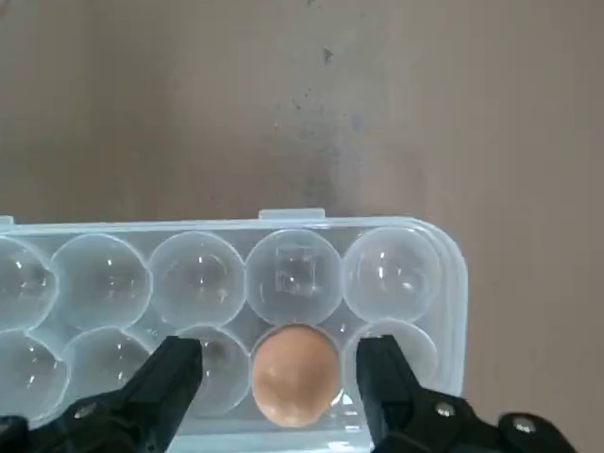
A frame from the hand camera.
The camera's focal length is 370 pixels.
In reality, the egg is 4 centimeters wide.
